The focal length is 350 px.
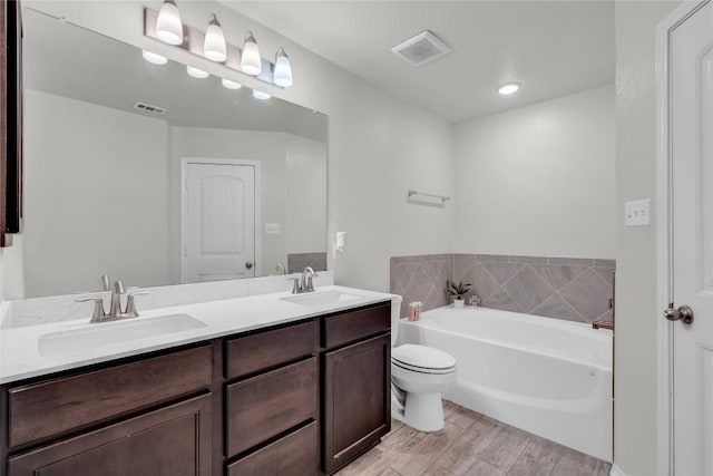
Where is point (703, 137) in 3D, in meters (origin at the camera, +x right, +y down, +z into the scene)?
(1.21, -0.35, 1.21)

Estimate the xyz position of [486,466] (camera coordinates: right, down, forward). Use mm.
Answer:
(692, 1218, 1856)

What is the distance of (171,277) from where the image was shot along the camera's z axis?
177 centimetres

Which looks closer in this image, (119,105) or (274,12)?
(119,105)

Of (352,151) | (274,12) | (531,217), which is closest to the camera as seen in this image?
(274,12)

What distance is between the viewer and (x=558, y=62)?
249 centimetres

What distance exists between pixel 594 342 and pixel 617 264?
1288 millimetres

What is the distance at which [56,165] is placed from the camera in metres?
1.44

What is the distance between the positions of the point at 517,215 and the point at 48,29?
11.4 feet

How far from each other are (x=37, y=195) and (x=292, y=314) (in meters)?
1.13

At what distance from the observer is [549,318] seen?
3.12 metres

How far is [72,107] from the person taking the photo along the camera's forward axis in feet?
4.90

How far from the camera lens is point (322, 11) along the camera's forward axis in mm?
1945

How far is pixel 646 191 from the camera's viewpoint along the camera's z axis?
1479mm

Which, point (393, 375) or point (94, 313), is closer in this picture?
point (94, 313)

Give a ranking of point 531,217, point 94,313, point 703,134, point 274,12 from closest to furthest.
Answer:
point 703,134
point 94,313
point 274,12
point 531,217

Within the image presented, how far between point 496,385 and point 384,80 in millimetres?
2425

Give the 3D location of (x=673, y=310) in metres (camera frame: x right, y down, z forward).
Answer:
(1.19, 0.27, 1.31)

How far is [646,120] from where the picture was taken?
148 centimetres

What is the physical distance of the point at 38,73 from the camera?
55.8 inches

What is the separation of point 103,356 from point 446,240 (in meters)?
3.19

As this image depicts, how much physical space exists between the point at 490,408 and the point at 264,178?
2.14 meters

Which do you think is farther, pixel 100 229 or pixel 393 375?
pixel 393 375
